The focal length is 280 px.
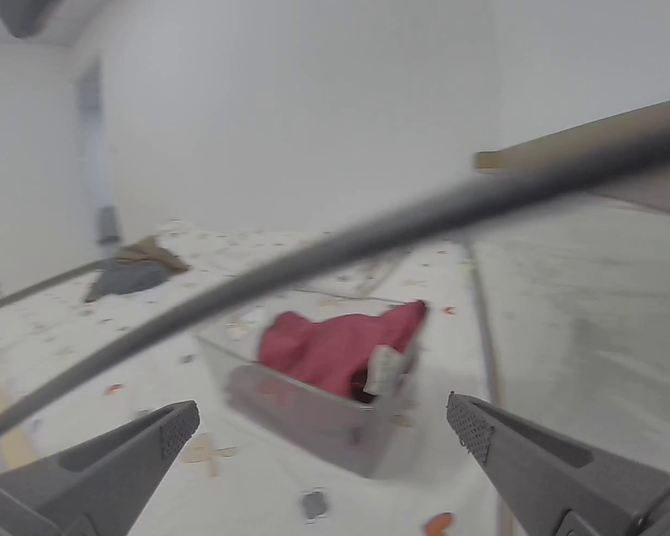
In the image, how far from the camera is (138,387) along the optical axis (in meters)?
0.474

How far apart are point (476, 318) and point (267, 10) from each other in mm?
1799

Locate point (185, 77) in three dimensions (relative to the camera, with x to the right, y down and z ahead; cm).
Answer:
(-102.4, -131.9, 155.1)

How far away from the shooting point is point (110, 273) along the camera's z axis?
993mm

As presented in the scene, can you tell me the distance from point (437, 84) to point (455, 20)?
1.097 feet

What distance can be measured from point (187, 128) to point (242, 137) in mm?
537

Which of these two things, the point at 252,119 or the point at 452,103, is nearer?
the point at 452,103

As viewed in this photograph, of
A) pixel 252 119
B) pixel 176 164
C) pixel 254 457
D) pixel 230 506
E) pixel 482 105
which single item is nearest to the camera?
pixel 230 506

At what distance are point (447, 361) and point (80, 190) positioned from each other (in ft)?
13.160

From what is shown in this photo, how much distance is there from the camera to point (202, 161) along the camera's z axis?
1.716 metres

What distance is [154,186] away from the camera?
2001mm

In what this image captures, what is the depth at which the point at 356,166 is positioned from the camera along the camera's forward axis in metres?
1.358

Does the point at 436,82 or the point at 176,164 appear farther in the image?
the point at 176,164

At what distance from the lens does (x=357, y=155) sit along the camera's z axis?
52.73 inches

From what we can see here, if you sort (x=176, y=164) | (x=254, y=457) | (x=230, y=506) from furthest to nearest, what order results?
(x=176, y=164) > (x=254, y=457) > (x=230, y=506)

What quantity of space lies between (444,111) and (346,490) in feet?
4.570

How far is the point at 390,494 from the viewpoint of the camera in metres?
0.277

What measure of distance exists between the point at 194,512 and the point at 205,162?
1.903m

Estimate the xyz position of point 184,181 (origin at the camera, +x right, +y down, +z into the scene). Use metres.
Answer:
(-1.097, -0.629, 1.837)

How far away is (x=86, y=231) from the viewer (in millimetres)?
2677

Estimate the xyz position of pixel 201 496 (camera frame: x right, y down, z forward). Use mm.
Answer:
(-168, 294, 275)

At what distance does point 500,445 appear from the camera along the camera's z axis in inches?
2.53

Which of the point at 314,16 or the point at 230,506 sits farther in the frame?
the point at 314,16
